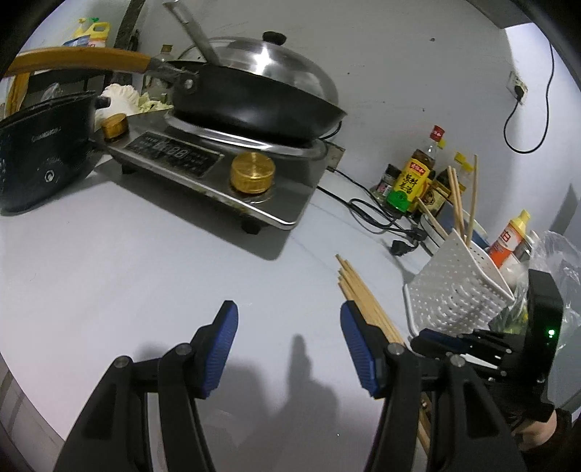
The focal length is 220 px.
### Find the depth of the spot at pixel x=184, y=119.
24.8 cm

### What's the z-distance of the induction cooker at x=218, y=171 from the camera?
20.7 cm

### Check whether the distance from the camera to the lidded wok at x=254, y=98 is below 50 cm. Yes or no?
yes

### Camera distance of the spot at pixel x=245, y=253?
23.6 cm

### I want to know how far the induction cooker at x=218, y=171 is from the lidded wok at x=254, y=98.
9.6 cm

